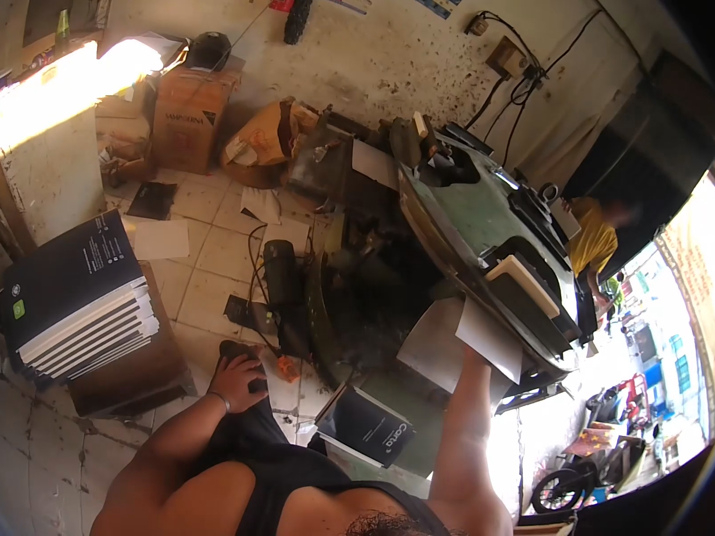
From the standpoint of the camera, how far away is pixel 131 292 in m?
0.274

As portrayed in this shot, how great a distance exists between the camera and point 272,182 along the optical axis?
1.525 m

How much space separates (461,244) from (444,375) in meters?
0.368

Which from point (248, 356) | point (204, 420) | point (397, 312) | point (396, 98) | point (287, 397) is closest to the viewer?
point (204, 420)

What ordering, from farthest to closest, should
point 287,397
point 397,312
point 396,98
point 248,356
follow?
point 396,98, point 397,312, point 287,397, point 248,356

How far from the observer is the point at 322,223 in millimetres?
1616

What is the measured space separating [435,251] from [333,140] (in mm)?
498

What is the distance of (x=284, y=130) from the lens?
1196 millimetres

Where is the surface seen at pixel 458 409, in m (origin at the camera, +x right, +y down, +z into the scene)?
(0.197, 0.264, 0.449)

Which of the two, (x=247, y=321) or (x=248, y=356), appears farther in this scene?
(x=247, y=321)

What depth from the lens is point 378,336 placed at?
1113 millimetres

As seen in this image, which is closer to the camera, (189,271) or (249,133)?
(189,271)

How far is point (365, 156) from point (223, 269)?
799mm

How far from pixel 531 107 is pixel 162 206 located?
2167 mm

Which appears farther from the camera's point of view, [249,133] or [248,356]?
[249,133]

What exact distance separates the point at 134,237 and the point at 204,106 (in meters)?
0.715

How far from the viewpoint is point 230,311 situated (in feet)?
3.578

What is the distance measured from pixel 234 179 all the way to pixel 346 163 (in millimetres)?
921

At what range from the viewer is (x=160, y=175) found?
1.126 meters

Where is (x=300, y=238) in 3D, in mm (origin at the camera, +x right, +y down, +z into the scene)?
(-308, -161, 1470)

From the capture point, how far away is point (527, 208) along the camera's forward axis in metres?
0.817

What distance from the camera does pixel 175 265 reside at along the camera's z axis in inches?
40.93

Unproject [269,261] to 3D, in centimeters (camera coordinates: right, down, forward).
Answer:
(-40.8, -3.0, 124.2)
